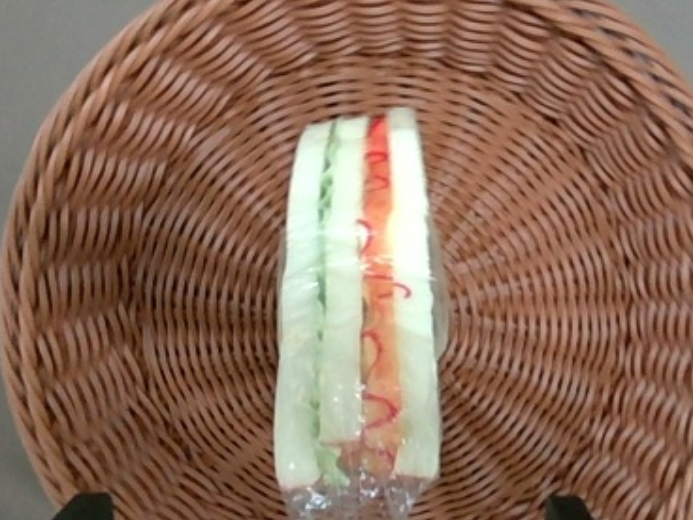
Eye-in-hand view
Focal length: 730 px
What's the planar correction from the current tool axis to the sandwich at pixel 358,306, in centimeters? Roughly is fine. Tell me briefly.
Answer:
0 cm right and 3 cm up.
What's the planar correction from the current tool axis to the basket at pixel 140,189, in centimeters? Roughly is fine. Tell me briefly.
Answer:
9 cm left and 6 cm up.
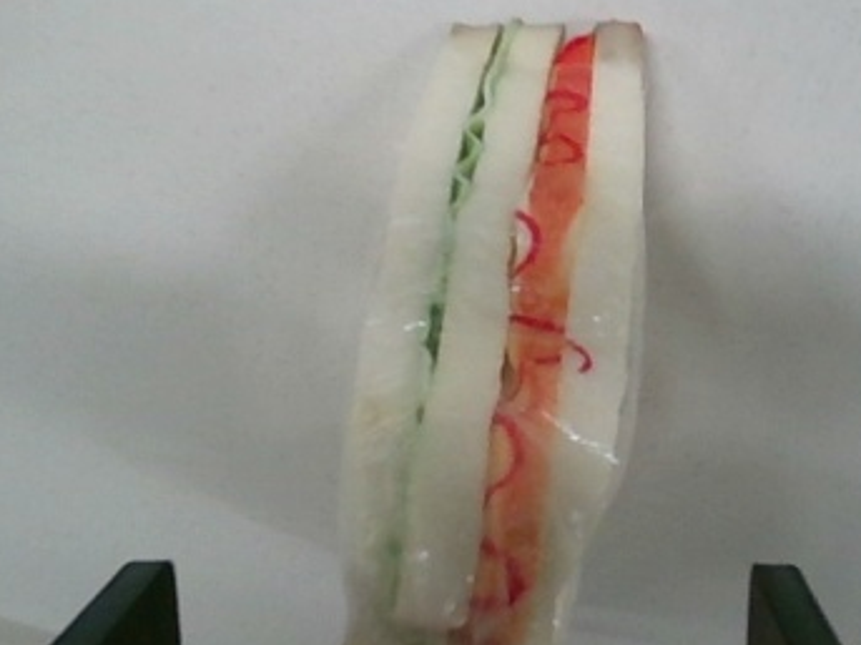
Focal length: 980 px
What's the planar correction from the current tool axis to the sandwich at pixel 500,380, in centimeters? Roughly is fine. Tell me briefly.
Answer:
0 cm right and 3 cm up.
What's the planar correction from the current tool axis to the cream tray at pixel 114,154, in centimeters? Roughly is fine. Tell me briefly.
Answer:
10 cm left and 7 cm up.
